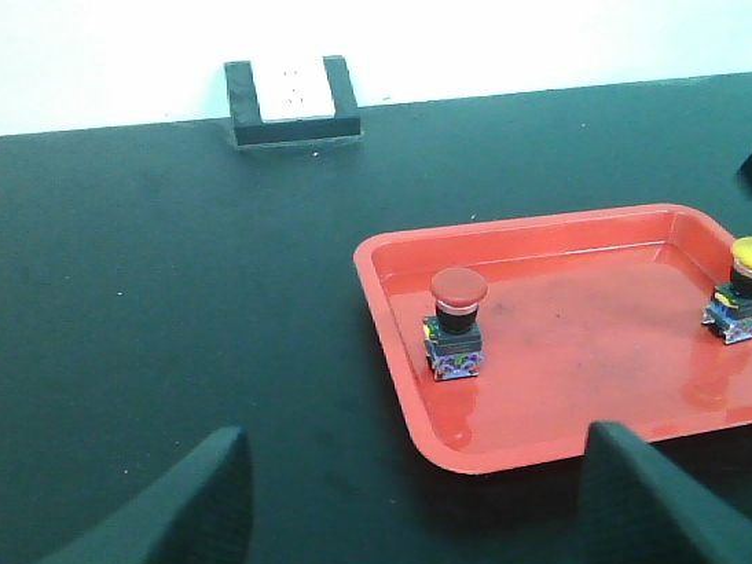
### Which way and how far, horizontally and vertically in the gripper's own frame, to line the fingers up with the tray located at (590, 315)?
right by 14.0 cm; down by 14.0 cm

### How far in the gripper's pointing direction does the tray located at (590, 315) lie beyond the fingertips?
40.2 cm

